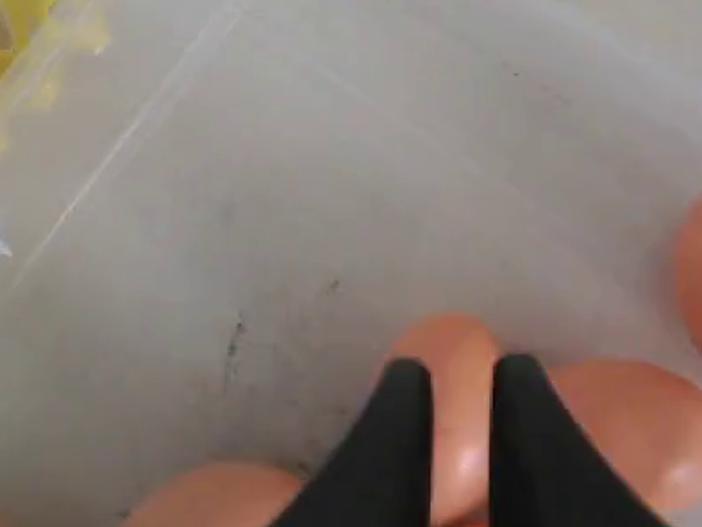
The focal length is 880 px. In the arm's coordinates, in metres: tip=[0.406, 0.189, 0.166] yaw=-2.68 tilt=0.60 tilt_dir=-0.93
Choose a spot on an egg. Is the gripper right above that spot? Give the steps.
Egg: at (458, 340)
Where the gripper would land: (514, 405)
Error right in the picture ≈ -0.015 m
Error up in the picture ≈ 0.019 m
Picture right, in the arm's axes = (cos(yaw), sin(yaw)) = (cos(-2.68), sin(-2.68)) = (-0.895, -0.445)
Picture up, in the arm's axes = (-sin(yaw), cos(yaw)) = (0.445, -0.895)
Move = error right * picture right + error up * picture up = -0.015 * (-0.895, -0.445) + 0.019 * (0.445, -0.895) = (0.022, -0.010) m
New position = tip + move = (0.406, 0.189) + (0.022, -0.010) = (0.428, 0.179) m
Distance to move = sqrt(0.022^2 + (-0.010)^2) = 0.024 m
Lined up (within 0.02 m)? 0.024 >= 0.02, so no
